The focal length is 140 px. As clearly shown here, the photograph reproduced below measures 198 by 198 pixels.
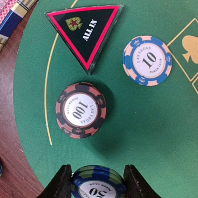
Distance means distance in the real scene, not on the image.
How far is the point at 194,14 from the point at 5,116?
0.23 metres

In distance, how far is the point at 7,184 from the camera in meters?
0.14

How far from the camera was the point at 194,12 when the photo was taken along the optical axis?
0.10m

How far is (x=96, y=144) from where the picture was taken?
0.13m

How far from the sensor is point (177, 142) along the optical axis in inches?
4.99

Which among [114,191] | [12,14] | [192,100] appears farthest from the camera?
[192,100]

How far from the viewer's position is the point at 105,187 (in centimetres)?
7.8

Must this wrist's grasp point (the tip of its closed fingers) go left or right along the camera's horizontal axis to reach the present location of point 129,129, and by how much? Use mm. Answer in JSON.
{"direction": "right", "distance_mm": 29}

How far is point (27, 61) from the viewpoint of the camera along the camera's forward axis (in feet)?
0.38

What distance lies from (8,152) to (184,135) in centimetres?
19.9

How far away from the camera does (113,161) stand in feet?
0.42

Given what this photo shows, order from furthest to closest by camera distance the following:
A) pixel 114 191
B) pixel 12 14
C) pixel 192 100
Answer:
pixel 192 100 > pixel 12 14 > pixel 114 191

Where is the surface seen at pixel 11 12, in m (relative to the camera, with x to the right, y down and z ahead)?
(-0.078, -0.078, 0.091)

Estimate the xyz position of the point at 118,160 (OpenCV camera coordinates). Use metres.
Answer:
(0.020, 0.061, 0.129)

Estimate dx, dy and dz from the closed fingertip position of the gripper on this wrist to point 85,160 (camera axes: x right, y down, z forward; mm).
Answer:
(-13, 7, 37)

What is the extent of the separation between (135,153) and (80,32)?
0.12 metres

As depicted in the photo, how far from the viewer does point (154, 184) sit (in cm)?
13.6

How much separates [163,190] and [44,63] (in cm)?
19.8

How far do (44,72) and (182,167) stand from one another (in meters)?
0.18

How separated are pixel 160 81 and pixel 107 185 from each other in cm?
8.5

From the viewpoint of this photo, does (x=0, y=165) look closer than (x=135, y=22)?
No

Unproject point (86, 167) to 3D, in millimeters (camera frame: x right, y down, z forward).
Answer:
(-8, 46, 86)

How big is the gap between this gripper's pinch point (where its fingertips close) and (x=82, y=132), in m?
0.03

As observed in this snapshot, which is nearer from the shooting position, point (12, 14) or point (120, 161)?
point (12, 14)

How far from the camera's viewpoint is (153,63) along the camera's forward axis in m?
0.10

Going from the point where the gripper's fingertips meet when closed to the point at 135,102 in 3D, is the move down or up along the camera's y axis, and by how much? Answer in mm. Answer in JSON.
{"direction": "up", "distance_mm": 51}

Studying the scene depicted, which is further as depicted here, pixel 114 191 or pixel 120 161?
pixel 120 161
